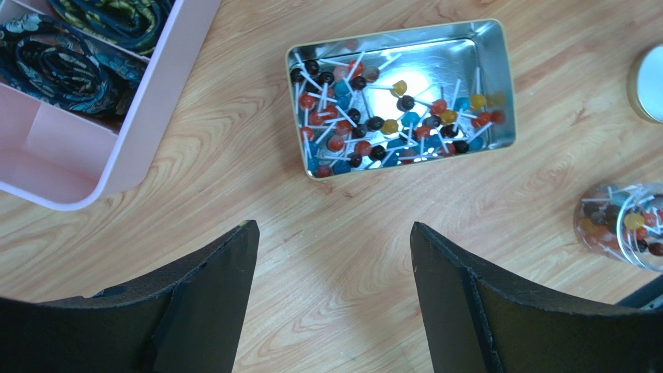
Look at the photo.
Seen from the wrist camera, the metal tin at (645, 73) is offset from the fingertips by 32 centimeters right.
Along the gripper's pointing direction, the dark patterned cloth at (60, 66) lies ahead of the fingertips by 16 centimeters.
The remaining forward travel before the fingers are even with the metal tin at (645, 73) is 24 centimeters.
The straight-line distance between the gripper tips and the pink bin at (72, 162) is 29 centimeters.
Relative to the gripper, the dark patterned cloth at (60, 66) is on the left.
